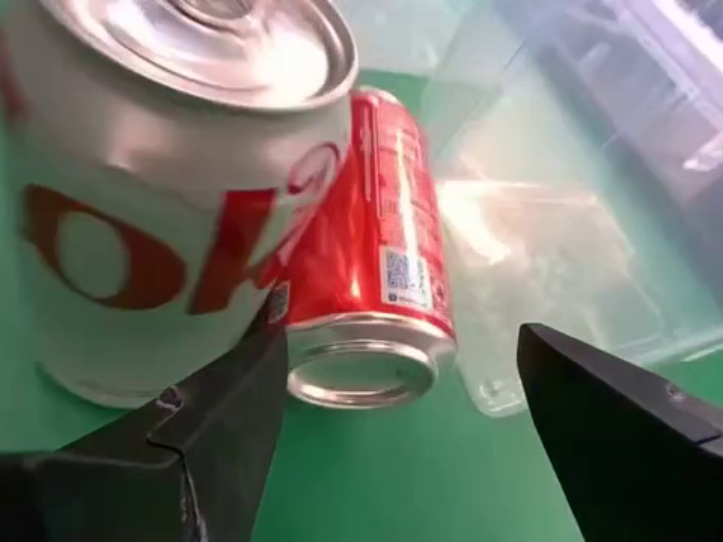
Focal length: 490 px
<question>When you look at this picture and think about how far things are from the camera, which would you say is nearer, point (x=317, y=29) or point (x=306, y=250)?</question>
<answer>point (x=317, y=29)</answer>
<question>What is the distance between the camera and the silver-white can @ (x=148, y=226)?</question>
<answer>8.2cm</answer>
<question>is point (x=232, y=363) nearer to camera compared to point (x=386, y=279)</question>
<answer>yes</answer>
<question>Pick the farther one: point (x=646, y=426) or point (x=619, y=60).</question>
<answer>point (x=619, y=60)</answer>
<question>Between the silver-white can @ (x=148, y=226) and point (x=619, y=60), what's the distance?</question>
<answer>14.2cm</answer>
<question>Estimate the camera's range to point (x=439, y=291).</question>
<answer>15.5cm</answer>
